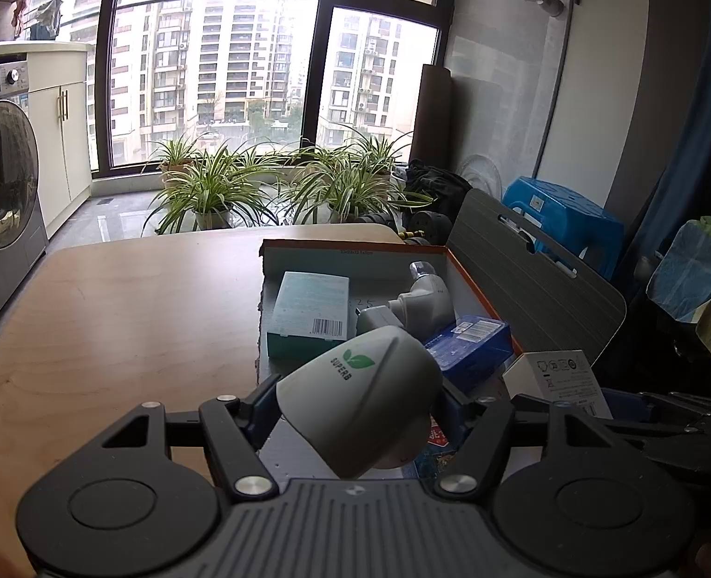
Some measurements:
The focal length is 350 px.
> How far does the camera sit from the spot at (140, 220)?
133.6 centimetres
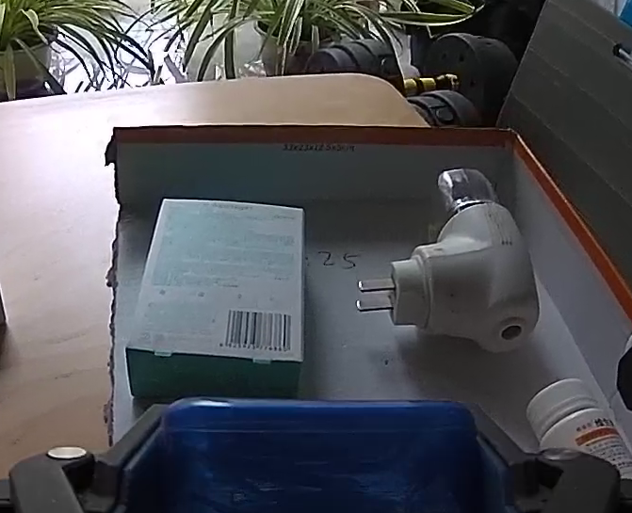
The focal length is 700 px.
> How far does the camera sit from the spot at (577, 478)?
9.2 centimetres
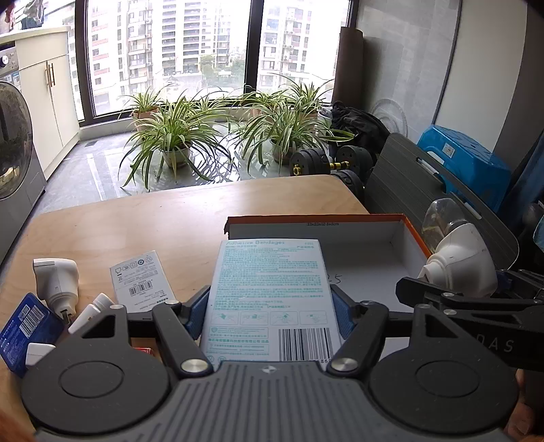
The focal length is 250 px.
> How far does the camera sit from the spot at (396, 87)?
114.7 centimetres
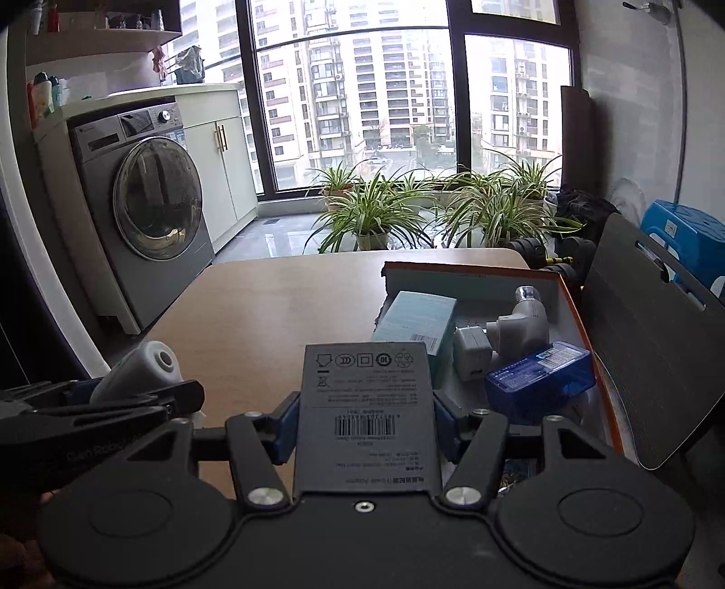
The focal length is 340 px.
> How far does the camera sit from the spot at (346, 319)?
41.7 centimetres
